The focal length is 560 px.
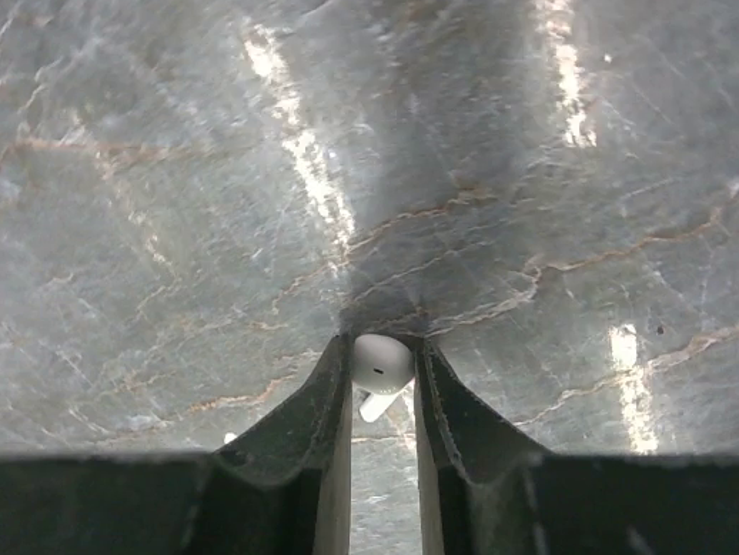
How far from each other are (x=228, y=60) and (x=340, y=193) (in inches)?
1.45

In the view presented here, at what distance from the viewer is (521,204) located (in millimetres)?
126

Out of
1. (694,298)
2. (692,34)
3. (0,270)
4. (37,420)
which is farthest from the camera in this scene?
(37,420)

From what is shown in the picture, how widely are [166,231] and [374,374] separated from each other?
66 mm

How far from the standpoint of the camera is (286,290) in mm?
147

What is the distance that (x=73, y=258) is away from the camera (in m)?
0.151

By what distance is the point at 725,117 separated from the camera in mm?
110

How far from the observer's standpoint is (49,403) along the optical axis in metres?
0.183

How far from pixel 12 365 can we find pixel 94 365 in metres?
0.028

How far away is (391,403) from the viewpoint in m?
0.164

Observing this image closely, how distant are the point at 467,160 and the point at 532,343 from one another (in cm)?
5.4

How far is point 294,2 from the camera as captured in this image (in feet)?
0.360

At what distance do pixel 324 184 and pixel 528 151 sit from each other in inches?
1.83

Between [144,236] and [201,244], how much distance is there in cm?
1.5

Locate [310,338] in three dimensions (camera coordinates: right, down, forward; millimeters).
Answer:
(-16, 17, 155)

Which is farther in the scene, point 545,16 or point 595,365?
point 595,365

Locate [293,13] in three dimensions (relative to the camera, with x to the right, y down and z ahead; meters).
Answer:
(-0.015, -0.053, 0.111)

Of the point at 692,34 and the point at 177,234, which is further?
the point at 177,234

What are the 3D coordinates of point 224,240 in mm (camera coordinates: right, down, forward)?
(-36, -9, 141)

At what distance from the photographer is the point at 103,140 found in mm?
131

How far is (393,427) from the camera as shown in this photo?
169 millimetres

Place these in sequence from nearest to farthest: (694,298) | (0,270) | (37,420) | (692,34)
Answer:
(692,34)
(694,298)
(0,270)
(37,420)

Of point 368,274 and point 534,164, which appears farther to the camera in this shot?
point 368,274
